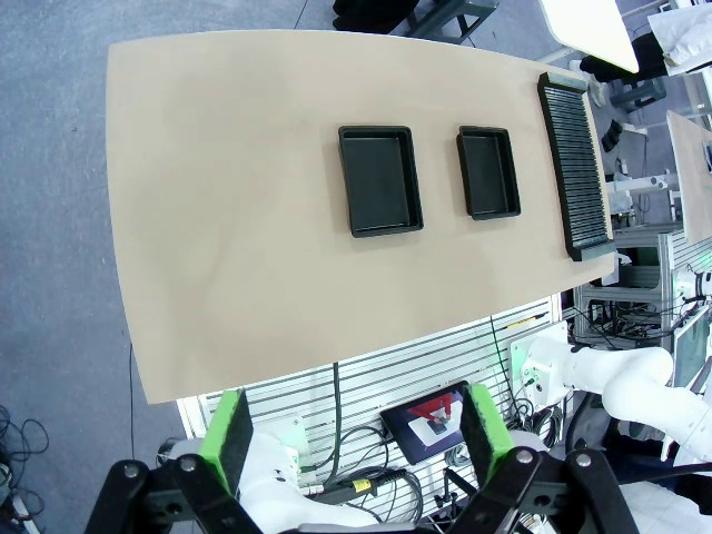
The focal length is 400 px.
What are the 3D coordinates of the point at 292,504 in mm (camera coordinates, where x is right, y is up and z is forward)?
(-95, -339, 512)

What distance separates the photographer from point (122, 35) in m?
1.187

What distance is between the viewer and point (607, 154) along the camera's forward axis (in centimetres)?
253.0

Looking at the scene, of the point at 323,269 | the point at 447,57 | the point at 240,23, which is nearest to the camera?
the point at 323,269

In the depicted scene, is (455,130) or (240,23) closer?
(455,130)

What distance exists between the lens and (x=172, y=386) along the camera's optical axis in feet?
1.850

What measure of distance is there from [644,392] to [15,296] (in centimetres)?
191.3

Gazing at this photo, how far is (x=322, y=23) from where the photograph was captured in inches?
60.17

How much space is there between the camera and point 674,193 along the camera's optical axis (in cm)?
302.5

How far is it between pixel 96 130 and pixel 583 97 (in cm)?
162.8

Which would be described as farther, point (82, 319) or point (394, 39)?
point (82, 319)

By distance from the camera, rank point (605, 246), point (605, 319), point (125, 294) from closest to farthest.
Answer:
point (125, 294) < point (605, 246) < point (605, 319)

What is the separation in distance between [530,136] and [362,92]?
439mm

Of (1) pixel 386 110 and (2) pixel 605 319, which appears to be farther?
(2) pixel 605 319

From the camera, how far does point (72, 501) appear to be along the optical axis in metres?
1.157

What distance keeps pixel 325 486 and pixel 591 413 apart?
2.437 metres

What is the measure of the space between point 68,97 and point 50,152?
22.5 centimetres

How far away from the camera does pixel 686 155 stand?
136.9 centimetres

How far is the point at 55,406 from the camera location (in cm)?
115.0

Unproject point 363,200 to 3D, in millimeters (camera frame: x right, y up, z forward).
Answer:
(10, 123, 687)

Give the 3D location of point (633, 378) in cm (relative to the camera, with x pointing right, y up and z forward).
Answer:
(59.3, -22.9, 69.5)

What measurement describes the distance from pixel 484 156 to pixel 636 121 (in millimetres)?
3130

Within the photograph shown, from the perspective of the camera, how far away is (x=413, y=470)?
912mm
